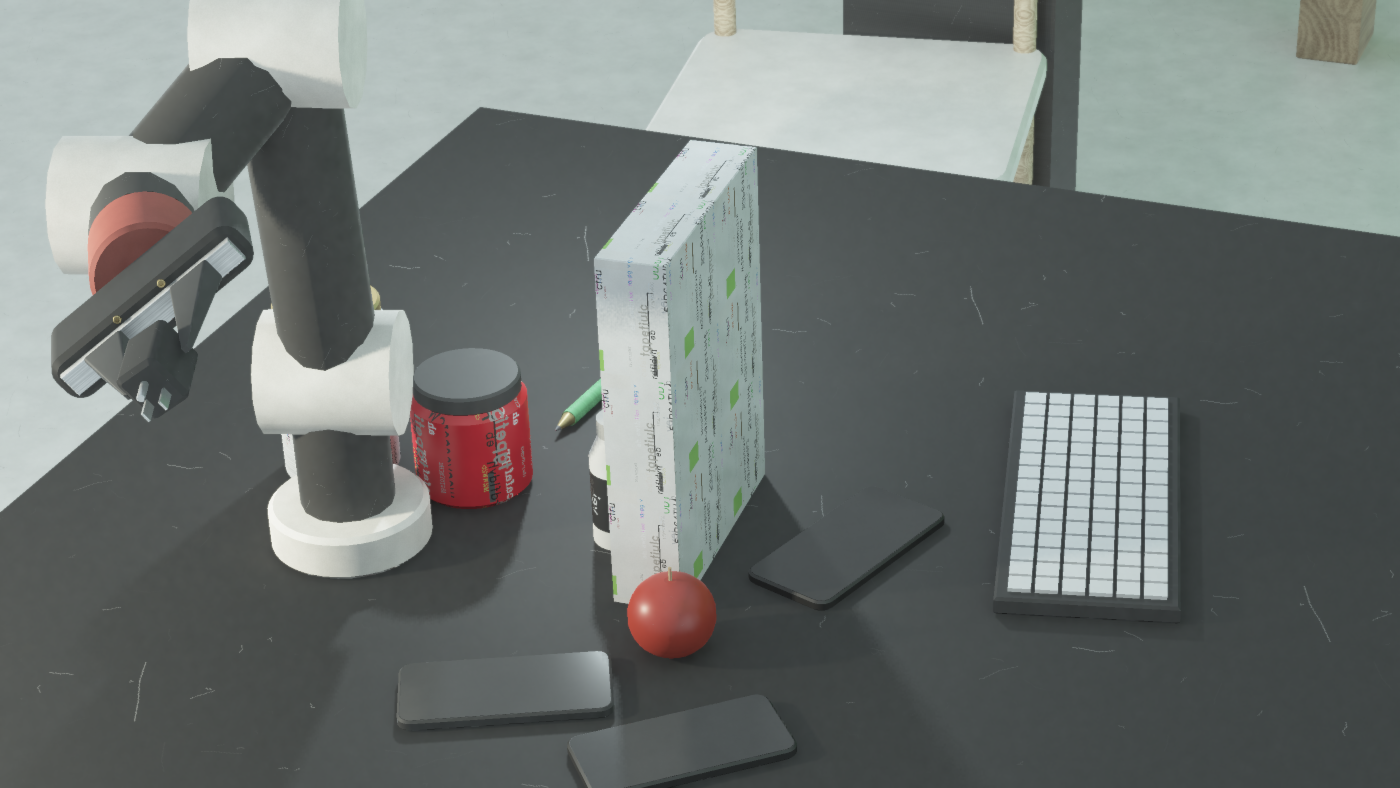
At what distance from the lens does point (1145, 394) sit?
7.230 feet

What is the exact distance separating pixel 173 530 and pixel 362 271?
0.292 m

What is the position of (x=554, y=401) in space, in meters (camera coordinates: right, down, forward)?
(-0.118, 0.006, 2.226)

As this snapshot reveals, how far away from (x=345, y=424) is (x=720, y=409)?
0.881 feet

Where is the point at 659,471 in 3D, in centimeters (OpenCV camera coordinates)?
(-2.8, 5.4, 190.0)

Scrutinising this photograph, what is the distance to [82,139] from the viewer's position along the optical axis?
1.770 meters

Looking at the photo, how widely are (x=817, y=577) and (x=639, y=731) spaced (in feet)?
0.716

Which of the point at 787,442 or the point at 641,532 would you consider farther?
the point at 787,442

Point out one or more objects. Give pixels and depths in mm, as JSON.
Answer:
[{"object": "plug", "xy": [156, 370], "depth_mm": 1518}, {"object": "phone", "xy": [846, 548], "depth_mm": 2005}]

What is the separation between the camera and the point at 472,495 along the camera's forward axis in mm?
2073

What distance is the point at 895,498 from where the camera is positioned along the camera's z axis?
206.3cm

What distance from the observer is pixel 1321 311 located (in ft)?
7.600

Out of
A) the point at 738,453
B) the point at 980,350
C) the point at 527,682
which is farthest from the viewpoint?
the point at 980,350

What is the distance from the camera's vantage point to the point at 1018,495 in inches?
80.48

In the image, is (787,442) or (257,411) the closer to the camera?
(257,411)

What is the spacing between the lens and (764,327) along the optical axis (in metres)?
2.325

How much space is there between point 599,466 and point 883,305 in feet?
1.453

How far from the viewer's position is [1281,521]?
2.032m
